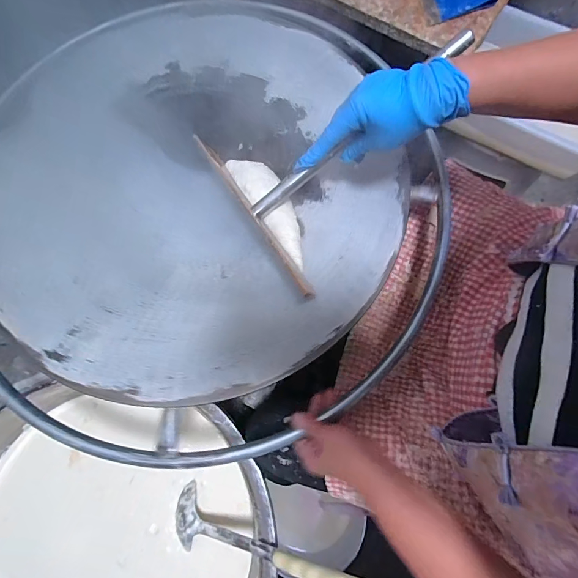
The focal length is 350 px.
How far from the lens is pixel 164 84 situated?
0.515 meters

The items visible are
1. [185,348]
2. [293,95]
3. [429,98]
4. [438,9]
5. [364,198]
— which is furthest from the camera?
[438,9]

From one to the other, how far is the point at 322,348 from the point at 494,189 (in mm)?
385

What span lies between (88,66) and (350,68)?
15.18 inches

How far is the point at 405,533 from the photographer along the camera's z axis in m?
0.323

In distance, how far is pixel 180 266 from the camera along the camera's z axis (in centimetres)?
43.7

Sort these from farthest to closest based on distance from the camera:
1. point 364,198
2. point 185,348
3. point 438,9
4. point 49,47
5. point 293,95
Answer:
point 49,47 → point 438,9 → point 293,95 → point 364,198 → point 185,348

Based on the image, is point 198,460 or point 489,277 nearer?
point 198,460

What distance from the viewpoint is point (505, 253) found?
0.479 m

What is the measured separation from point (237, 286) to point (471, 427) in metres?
0.286

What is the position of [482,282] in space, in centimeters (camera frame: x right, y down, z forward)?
(26.1, -0.9, 47.1)

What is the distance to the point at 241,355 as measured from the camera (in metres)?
0.408

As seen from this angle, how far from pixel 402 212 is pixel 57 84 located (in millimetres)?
531

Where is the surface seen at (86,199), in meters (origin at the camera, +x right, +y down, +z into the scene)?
(-0.265, -0.118, 0.464)

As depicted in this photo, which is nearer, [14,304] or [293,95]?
[14,304]

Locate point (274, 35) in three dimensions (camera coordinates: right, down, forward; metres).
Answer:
(-0.021, -0.388, 0.528)

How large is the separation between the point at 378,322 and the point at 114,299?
37.7 cm

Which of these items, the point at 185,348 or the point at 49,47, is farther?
the point at 49,47

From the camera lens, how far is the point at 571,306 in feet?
0.758

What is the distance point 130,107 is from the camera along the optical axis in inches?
19.79

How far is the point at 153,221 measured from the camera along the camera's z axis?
0.453 m

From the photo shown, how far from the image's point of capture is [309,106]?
1.616ft

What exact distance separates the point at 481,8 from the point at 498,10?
33 mm
